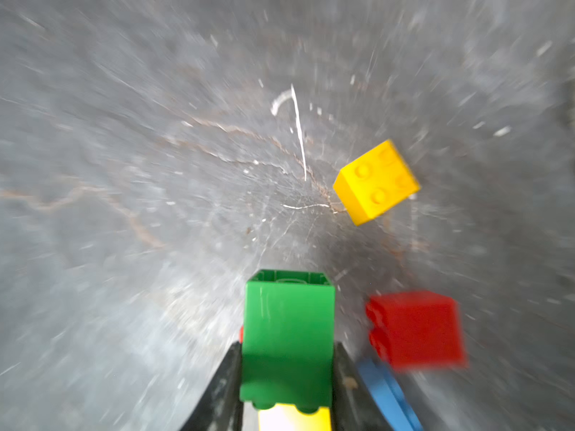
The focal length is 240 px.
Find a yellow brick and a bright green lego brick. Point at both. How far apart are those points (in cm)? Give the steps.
Yellow brick: pixel (376, 181), depth ≈ 13.3 cm
Bright green lego brick: pixel (289, 298), depth ≈ 8.4 cm
Offset in the image plane ≈ 6.5 cm
Depth offset = 13.3 - 8.4 = 4.9 cm
Total distance = √(offset in the image plane² + depth offset²) = √(6.5² + 4.9²) = 8.1 cm
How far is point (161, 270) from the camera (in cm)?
17.4
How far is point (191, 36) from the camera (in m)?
0.195
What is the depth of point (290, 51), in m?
0.188
